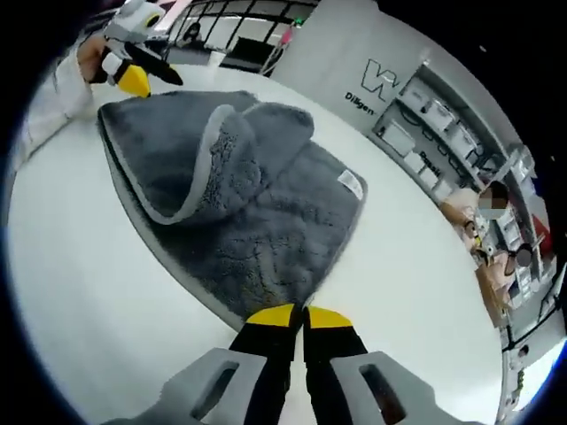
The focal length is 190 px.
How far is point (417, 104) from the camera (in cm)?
142.7
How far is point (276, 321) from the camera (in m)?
0.09
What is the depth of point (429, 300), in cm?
21.3
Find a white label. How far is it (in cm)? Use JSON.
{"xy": [352, 185], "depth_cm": 28.5}
